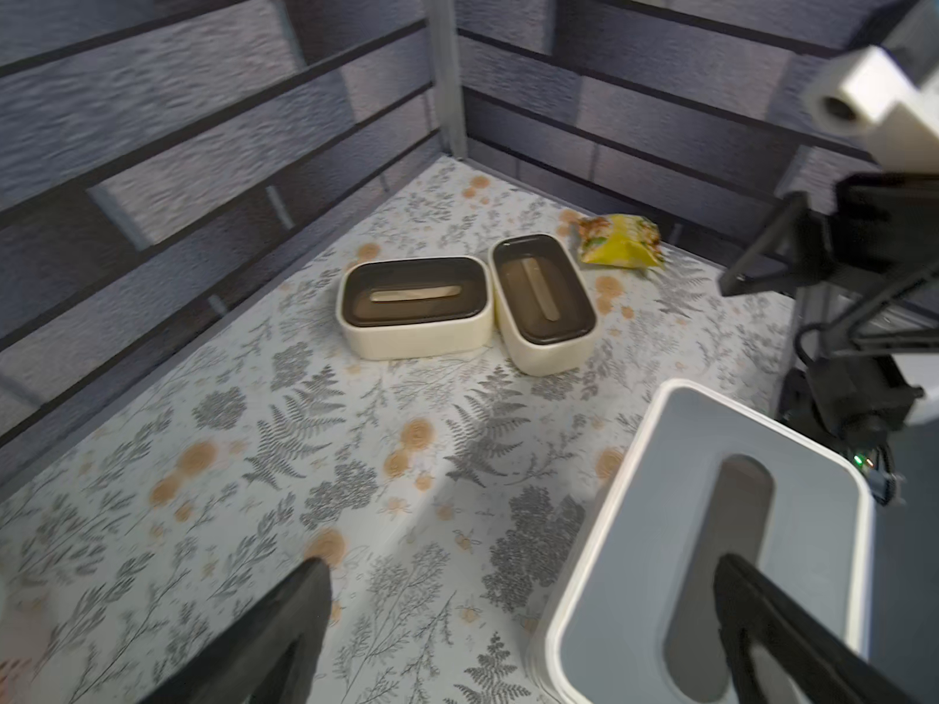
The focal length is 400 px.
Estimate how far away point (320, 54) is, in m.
0.578
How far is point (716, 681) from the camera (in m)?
0.080
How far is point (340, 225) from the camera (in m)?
0.721
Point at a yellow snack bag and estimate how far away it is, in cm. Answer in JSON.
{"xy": [618, 238], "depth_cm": 62.2}
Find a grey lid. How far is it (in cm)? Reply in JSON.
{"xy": [641, 649], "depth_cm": 17.9}
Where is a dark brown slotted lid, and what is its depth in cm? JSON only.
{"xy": [402, 291], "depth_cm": 52.6}
